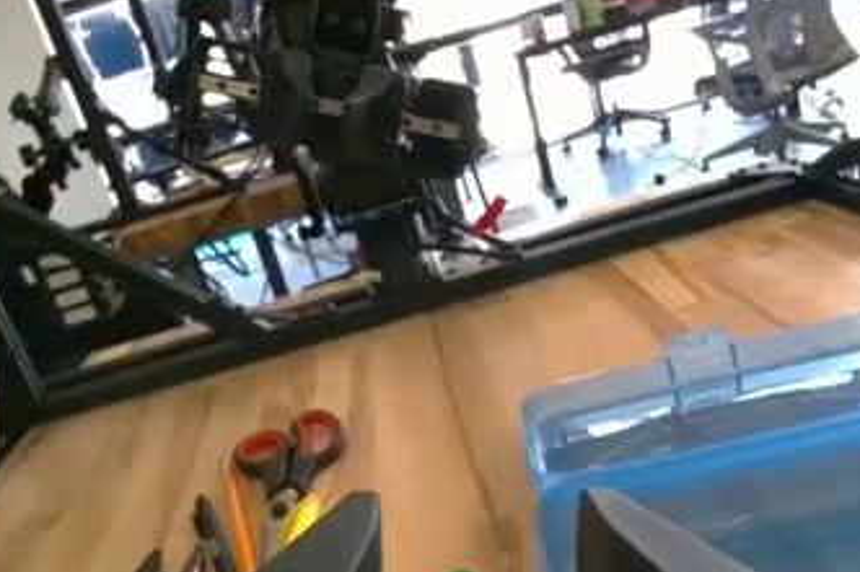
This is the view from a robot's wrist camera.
What is the distance that the fingertips are from the orange pencil at (234, 498) in mm?
around 421 mm

gripper pushed 800 mm where it points... still short of the red-handled scissors? Return a boolean.
false

how far is the red-handled scissors off the gripper centerline, left or right in mm?
left 98 mm

